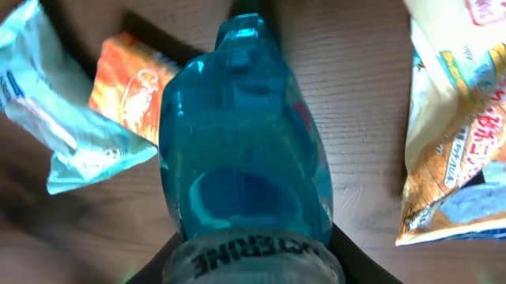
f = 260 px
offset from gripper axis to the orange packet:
2.7 inches to the left, then 1.7 inches up
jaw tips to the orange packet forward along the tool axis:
3.3 inches
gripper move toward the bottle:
0.0 inches to the left, then 1.3 inches up, then 0.6 inches back
